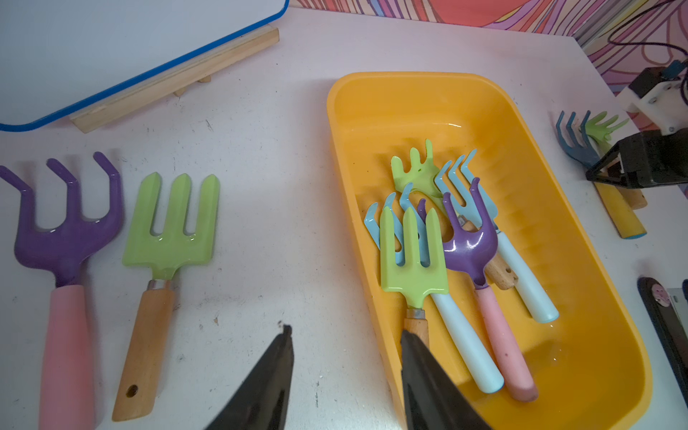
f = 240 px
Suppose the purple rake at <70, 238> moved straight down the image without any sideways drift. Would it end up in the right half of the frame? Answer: no
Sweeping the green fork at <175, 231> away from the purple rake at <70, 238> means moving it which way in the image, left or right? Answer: right
